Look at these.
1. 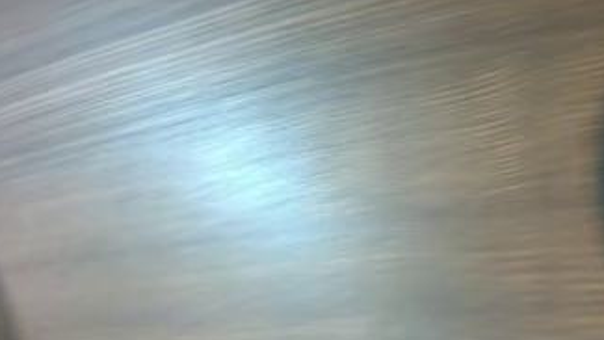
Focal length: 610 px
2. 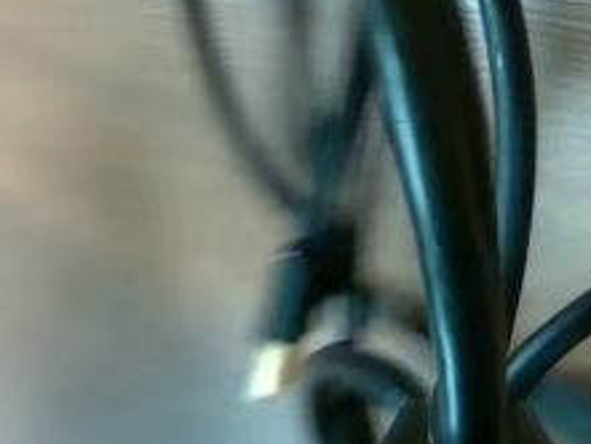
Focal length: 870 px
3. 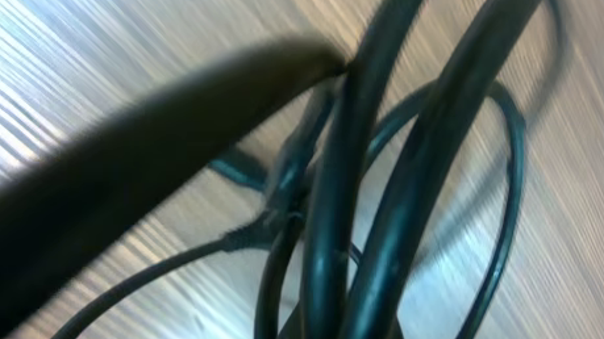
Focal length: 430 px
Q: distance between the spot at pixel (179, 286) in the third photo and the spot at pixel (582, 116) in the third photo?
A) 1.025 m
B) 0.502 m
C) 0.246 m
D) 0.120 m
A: C) 0.246 m
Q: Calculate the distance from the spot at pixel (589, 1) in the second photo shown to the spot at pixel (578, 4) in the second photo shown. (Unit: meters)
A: 0.002 m
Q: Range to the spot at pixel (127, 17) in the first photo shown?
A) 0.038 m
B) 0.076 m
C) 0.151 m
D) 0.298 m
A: D) 0.298 m
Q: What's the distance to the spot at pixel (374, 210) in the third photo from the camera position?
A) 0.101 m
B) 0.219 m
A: B) 0.219 m
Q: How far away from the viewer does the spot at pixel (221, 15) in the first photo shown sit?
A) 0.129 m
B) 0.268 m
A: B) 0.268 m
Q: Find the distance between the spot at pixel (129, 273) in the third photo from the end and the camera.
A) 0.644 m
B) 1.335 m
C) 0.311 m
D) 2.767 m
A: C) 0.311 m
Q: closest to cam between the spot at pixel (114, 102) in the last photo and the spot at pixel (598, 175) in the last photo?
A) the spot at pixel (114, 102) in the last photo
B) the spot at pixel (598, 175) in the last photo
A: A) the spot at pixel (114, 102) in the last photo
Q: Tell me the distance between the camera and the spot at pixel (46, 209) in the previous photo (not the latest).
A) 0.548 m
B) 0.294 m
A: B) 0.294 m
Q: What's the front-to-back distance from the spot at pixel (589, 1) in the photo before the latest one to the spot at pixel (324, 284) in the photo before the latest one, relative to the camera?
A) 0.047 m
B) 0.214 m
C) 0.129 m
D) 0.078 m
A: A) 0.047 m
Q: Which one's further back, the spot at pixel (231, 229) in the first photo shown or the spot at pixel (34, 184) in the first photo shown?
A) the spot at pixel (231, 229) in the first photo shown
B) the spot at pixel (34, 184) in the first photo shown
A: B) the spot at pixel (34, 184) in the first photo shown
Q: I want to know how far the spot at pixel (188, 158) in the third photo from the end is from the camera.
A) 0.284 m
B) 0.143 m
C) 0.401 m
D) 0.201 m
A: A) 0.284 m
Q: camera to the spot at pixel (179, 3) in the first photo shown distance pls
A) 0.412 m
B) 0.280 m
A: B) 0.280 m
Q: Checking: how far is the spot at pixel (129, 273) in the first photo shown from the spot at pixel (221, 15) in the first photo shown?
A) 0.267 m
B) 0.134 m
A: B) 0.134 m
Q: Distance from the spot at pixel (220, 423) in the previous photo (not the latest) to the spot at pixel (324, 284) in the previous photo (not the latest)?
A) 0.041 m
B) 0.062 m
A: B) 0.062 m
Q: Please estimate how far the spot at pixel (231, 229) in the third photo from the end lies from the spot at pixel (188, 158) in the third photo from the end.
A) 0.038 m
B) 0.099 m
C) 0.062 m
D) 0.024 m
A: A) 0.038 m
